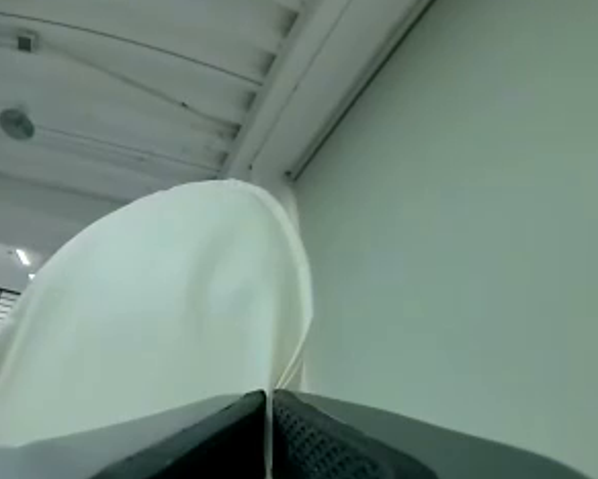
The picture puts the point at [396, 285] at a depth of 34.1 inches.
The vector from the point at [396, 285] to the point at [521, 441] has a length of 19.6 inches.
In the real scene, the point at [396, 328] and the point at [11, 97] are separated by 88.8 inches, point to point.
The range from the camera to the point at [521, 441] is 18.2 inches.
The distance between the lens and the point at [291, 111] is 55.6 inches.
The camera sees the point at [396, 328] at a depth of 32.7 inches.
